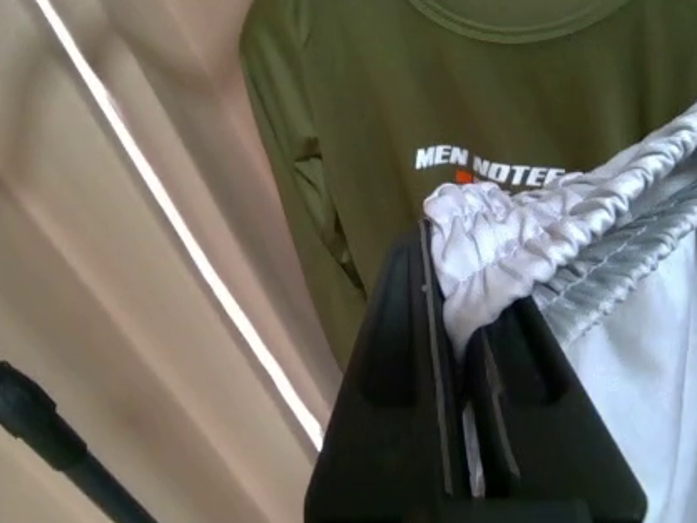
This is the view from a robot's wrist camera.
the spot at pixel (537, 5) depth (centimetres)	40.1
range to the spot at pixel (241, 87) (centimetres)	61.0
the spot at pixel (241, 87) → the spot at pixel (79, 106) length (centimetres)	16.9
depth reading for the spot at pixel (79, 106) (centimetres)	50.4
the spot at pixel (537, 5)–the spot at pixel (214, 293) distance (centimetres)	43.5
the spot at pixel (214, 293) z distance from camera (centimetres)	63.0
